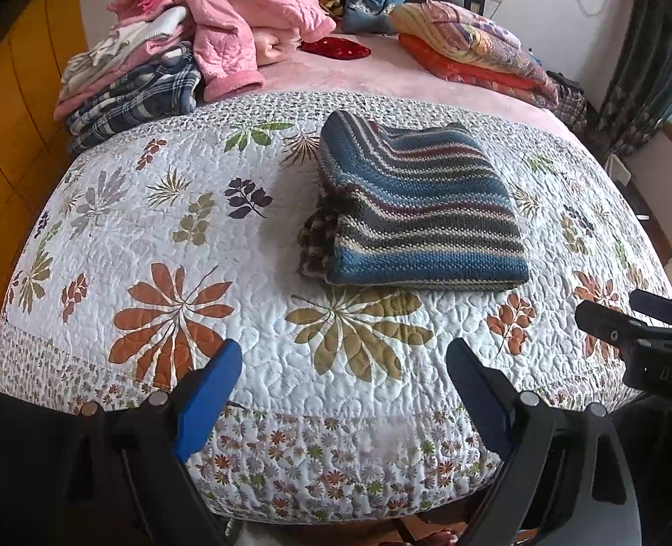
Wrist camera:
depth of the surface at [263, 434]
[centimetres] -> 20.8 cm
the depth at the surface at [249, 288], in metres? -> 0.282 m
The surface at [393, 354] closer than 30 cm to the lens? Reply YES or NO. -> YES
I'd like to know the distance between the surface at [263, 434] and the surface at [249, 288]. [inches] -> 5.8 in
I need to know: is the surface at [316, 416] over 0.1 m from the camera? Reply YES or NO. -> YES
